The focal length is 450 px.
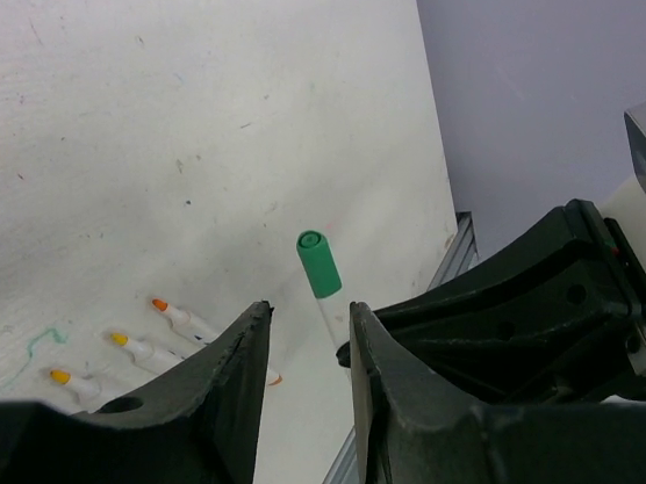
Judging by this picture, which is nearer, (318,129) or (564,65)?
(318,129)

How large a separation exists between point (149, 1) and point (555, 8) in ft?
1.715

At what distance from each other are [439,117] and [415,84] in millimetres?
131

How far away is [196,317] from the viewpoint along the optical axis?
0.254 meters

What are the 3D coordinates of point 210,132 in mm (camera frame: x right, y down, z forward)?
(-66, -64, 268)

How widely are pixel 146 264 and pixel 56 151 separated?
0.066 metres

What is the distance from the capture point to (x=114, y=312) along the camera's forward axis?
21.4cm

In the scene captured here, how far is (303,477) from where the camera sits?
33.7 centimetres

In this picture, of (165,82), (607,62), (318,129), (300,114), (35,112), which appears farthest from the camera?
(607,62)

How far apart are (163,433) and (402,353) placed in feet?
0.192

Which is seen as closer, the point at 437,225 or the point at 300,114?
the point at 300,114

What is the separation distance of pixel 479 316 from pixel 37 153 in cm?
19.6

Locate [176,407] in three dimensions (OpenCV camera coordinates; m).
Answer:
(-0.023, 0.026, 0.073)

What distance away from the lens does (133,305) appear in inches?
8.77

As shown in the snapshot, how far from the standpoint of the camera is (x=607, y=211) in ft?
0.638

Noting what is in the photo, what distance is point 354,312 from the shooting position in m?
0.132

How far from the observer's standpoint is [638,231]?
17.7cm

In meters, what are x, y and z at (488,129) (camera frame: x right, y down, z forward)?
(0.244, -0.166, 0.652)

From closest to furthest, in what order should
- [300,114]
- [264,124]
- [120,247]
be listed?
1. [120,247]
2. [264,124]
3. [300,114]

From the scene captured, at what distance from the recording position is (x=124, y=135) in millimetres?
221

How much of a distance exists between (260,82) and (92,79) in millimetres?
123

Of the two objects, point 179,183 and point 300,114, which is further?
point 300,114

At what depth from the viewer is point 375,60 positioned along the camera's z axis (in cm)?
46.4
